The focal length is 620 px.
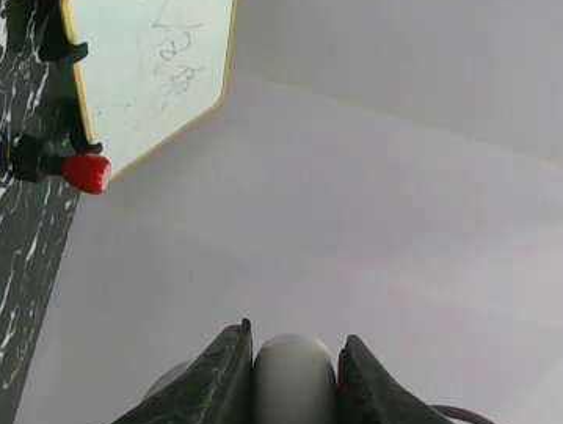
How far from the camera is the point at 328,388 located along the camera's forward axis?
13.2 cm

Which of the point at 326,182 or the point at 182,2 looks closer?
the point at 182,2

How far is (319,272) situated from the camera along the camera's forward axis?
2.701ft

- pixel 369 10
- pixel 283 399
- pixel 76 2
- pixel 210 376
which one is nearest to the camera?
pixel 210 376

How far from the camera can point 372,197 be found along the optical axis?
864mm

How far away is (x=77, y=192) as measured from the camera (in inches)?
29.92

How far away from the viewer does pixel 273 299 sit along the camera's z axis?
0.806m

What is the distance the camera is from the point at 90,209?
31.98 inches

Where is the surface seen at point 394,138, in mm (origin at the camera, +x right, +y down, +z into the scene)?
(164, -104, 895)

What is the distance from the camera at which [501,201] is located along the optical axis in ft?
2.897

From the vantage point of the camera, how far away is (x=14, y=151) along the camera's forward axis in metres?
0.539

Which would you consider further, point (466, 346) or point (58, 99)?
point (466, 346)

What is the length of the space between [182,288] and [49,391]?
205 mm

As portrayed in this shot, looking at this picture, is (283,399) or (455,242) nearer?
(283,399)

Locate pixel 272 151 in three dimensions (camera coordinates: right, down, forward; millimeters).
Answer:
(-12, -83, 868)

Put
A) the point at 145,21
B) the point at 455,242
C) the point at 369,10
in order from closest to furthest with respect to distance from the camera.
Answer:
the point at 145,21 → the point at 369,10 → the point at 455,242

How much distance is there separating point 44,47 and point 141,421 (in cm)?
51.7

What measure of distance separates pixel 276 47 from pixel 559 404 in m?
0.605

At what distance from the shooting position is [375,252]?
840 millimetres

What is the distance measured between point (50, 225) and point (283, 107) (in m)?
0.368

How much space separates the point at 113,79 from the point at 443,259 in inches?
19.29

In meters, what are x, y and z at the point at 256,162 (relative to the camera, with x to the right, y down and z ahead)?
(-0.034, -0.067, 0.860)

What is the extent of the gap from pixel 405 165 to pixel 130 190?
383mm
